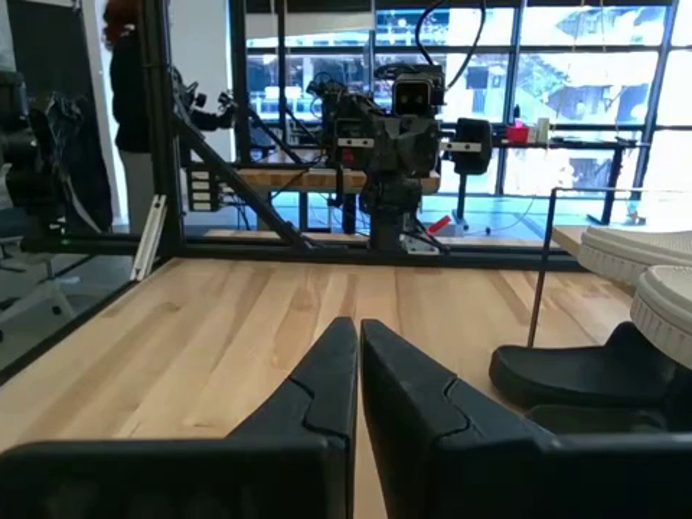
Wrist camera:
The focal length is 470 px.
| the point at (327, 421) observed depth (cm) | 6 |
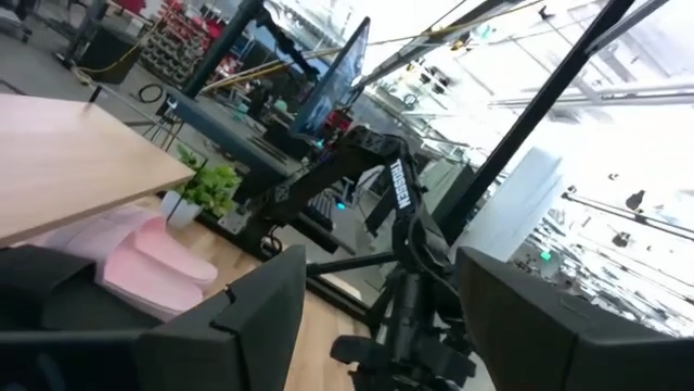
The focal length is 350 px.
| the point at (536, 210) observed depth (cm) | 349 |
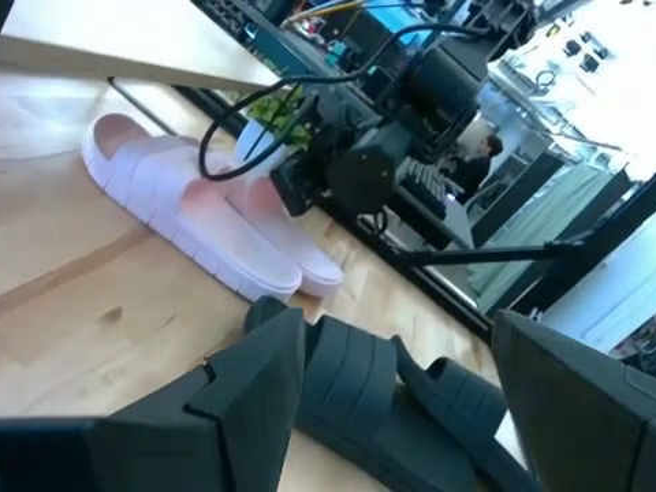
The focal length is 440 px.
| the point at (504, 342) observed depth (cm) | 10 |
